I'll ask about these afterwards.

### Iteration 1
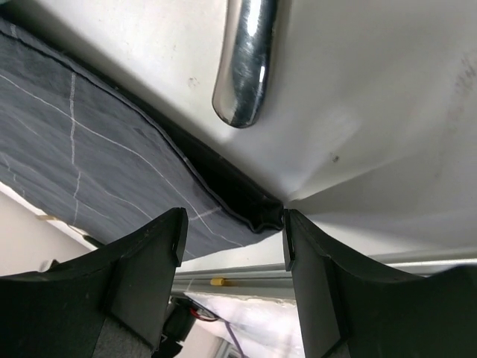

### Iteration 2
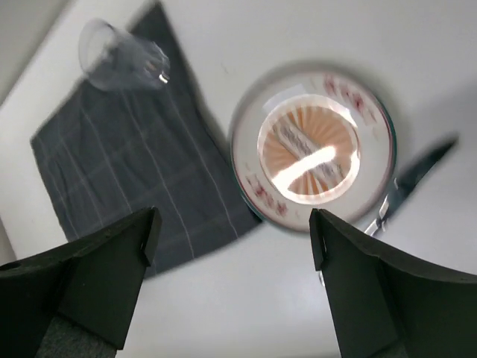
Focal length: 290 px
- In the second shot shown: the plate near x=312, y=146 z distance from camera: 34.3 centimetres
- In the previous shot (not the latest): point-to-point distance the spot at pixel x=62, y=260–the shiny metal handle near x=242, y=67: 85.5 centimetres
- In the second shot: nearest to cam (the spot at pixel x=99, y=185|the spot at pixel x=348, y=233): the spot at pixel x=348, y=233
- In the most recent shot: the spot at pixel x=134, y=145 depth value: 49.0 centimetres
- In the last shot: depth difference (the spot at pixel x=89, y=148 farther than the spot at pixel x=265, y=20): 19.5 centimetres
